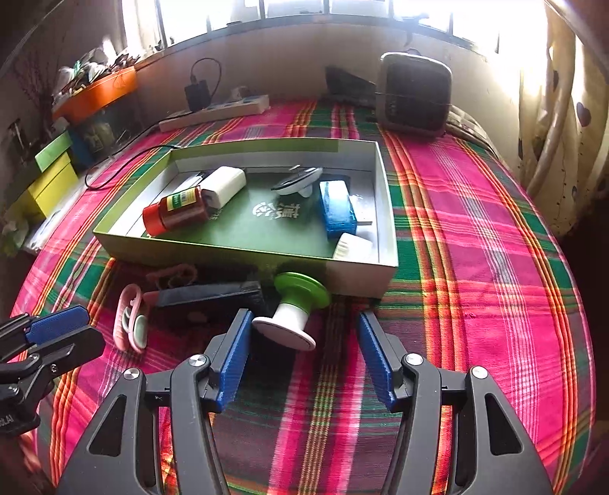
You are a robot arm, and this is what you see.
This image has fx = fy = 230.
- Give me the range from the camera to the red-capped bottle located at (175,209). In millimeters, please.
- Maybe 165 millimeters.
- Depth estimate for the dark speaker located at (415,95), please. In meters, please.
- The depth is 0.252 meters.
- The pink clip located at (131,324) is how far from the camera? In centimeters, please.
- It's about 11.6 centimeters away.
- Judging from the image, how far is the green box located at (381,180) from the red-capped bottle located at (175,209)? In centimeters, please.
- I get 16.5 centimeters.
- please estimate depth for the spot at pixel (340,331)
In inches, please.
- Estimated at 5.1 inches.
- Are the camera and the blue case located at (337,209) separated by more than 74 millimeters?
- yes
